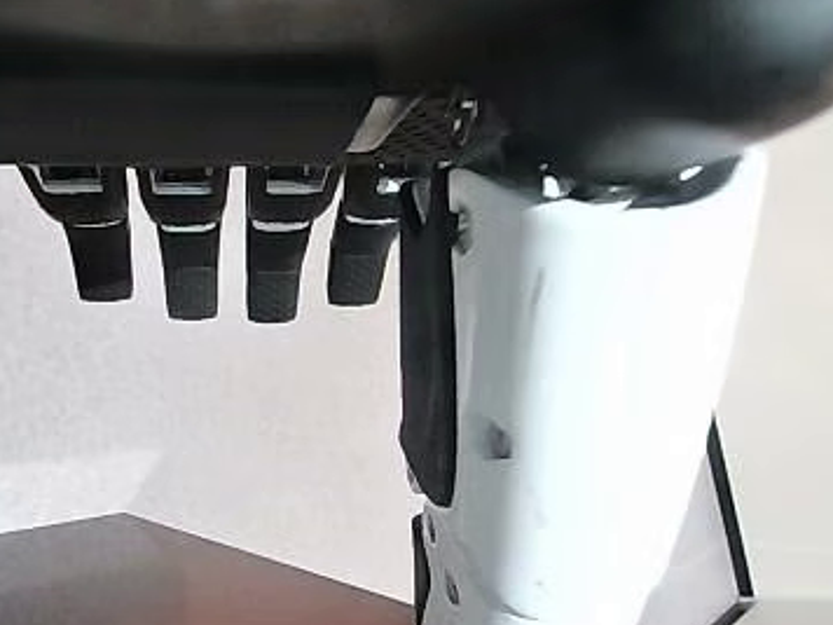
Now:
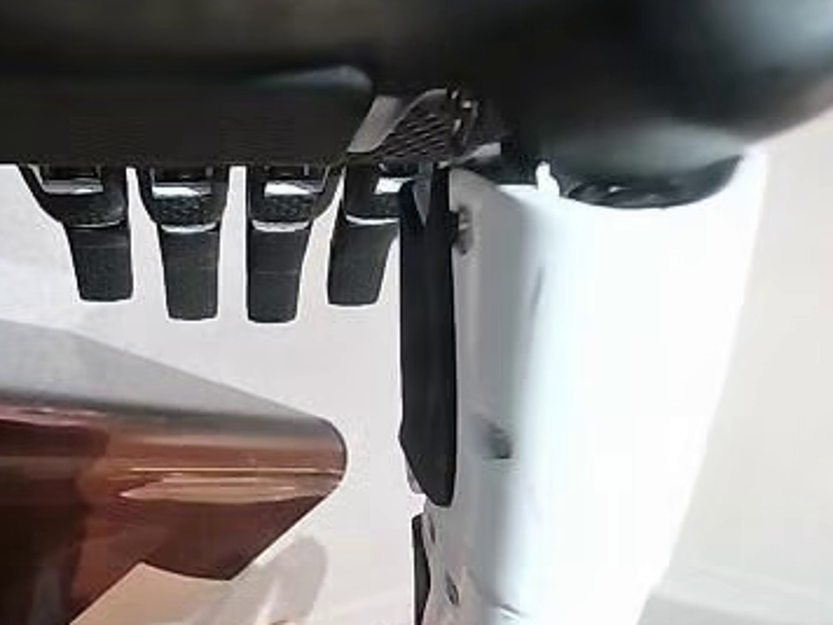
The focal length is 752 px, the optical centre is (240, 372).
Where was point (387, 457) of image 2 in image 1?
hidden
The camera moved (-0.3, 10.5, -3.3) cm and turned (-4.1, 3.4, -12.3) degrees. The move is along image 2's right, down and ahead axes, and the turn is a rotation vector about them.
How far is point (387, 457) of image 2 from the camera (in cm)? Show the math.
Match in image 1: hidden, so can't triangulate
Estimated depth ≈ 125.5 cm
